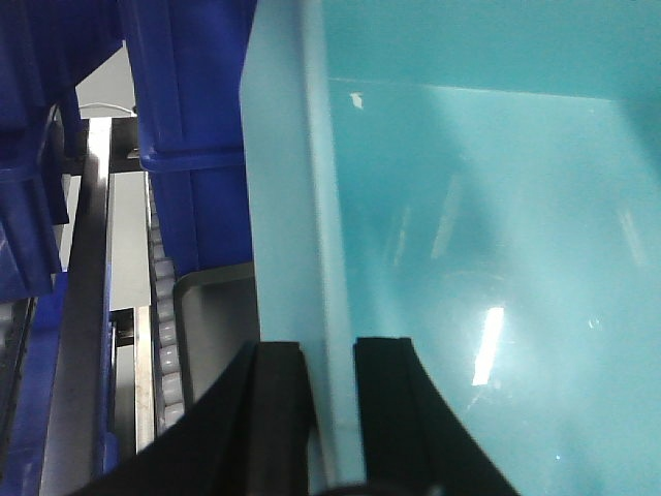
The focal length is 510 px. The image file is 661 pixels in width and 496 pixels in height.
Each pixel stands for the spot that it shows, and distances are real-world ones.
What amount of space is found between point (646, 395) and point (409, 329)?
104 millimetres

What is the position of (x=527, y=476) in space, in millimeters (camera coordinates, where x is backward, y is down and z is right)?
(-210, 102, 85)

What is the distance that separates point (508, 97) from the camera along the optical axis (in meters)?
0.252

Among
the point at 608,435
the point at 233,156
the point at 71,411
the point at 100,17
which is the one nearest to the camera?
the point at 608,435

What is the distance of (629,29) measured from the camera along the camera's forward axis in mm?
239

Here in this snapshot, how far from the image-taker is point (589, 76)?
0.250m

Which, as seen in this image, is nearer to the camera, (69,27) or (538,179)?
(538,179)

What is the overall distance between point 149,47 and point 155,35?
0.039 ft

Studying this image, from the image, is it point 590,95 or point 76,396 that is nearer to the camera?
point 590,95

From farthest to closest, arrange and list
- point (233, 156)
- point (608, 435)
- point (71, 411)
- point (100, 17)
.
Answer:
1. point (100, 17)
2. point (233, 156)
3. point (71, 411)
4. point (608, 435)

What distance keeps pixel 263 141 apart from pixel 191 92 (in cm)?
30.9

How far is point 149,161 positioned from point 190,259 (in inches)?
5.95

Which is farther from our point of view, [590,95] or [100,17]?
[100,17]

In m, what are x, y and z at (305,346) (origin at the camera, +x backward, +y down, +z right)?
(-0.122, 0.029, -0.003)

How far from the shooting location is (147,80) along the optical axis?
461 millimetres

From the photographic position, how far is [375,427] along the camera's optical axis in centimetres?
8.2

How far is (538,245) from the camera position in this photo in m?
0.232

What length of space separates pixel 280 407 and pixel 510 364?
6.12 inches

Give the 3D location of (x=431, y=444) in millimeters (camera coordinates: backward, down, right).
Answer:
(-77, 33, 17)

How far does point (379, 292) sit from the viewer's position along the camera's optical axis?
22.6cm

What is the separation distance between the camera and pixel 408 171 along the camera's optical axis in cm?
23.6

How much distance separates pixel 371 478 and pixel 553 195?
0.202 metres

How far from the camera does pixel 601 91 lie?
258mm
